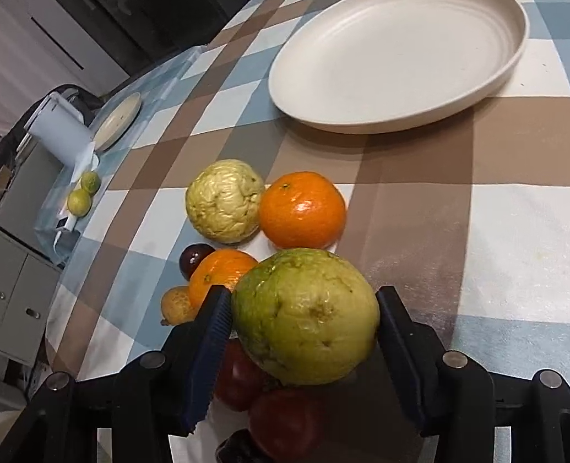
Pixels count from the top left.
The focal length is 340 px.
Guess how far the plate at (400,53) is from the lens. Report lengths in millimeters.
216 mm
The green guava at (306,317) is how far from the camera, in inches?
3.7 in
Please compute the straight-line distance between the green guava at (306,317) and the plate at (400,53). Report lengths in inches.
8.4 in
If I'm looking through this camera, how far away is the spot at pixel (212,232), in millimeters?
185 mm
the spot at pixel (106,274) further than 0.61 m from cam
No
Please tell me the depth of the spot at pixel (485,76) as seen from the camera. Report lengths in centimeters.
16.4 cm
